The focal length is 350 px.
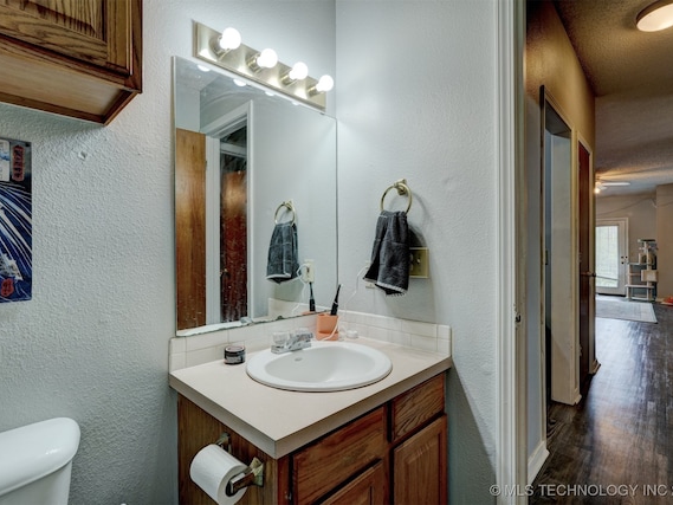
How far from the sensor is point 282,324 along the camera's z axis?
150cm

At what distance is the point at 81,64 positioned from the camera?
71 centimetres

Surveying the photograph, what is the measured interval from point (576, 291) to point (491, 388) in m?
1.70

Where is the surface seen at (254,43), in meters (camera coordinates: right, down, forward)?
(-0.33, -0.85, 1.40)

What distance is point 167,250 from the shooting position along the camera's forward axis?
114 cm

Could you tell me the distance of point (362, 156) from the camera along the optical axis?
1.62m

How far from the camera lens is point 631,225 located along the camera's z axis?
26.9 feet

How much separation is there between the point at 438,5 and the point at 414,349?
4.46 ft

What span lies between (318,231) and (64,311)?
3.34 feet

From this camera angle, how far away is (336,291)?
5.56 feet

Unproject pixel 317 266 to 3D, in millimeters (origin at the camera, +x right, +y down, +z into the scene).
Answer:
(-93, 68, 1661)

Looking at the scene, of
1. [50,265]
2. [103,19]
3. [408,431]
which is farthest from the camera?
[408,431]

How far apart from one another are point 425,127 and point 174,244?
1043mm

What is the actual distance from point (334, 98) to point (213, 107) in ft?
2.19

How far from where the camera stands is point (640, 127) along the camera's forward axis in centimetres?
398

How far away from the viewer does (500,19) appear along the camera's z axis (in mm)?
1209

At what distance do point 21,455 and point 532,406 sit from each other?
6.47ft

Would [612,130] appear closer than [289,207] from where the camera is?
No

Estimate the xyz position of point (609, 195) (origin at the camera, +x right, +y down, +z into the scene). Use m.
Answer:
(6.55, -1.36, 8.53)

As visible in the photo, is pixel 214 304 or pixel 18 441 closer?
pixel 18 441

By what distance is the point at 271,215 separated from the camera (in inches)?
59.2

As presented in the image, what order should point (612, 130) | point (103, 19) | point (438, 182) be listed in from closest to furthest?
point (103, 19) → point (438, 182) → point (612, 130)

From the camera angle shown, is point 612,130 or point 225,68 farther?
point 612,130
